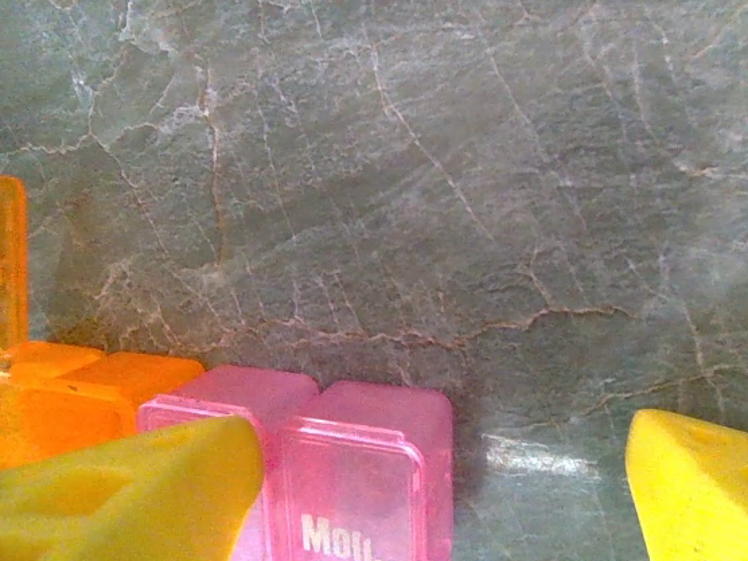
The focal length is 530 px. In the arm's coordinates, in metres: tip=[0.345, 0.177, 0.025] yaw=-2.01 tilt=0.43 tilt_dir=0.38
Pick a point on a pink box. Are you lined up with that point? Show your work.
Pink box: pixel (363, 458)
Where the gripper would land: (438, 435)
Error right in the image ≈ -0.010 m
Error up in the image ≈ -0.002 m
Image right, in the arm's axes = (cos(yaw), sin(yaw)) = (cos(-2.01), sin(-2.01)) = (-0.425, -0.905)
Image up, in the arm's axes = (-sin(yaw), cos(yaw)) = (0.905, -0.425)
Move = error right * image right + error up * image up = -0.010 * (-0.425, -0.905) + (-0.002) * (0.905, -0.425) = (0.002, 0.010) m
Target = tip + move = (0.345, 0.177) + (0.002, 0.010) = (0.347, 0.187) m
Distance to move = sqrt(0.002^2 + 0.010^2) = 0.010 m
Lined up (within 0.02 m)? 0.010 < 0.02, so yes
